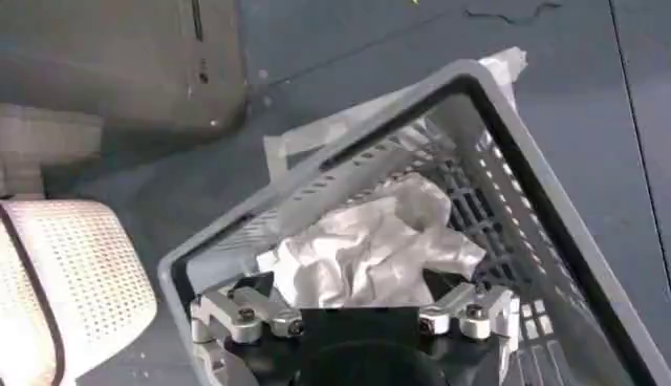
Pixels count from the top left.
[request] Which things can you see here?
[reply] Baskets, white cloth, gripper, dark floor
[request] what is distance of pixel x=247, y=221 to the camera
Roughly is fine.
[reply] 37cm
[request] Pixel x=247, y=221 to pixel x=288, y=33, how far? Roughly is fine.
[reply] 35cm
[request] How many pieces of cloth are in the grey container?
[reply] There appears to be one piece of cloth in it.
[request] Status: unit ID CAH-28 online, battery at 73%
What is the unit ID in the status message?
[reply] CAH-28
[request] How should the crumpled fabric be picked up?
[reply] Pinch a raised fold and lift gently
[request] Can you tell me which is farther away, the basket @ x=546, y=188 or pixel x=642, y=177?
[reply] pixel x=642, y=177
